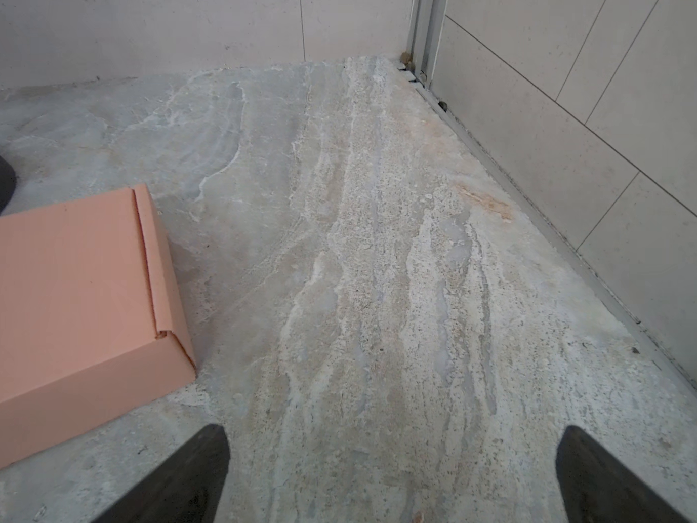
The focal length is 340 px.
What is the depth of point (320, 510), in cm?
15.4
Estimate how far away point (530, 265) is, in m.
0.255
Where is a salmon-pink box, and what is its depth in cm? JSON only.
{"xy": [53, 337], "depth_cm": 14.4}
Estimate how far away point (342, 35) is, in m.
0.430
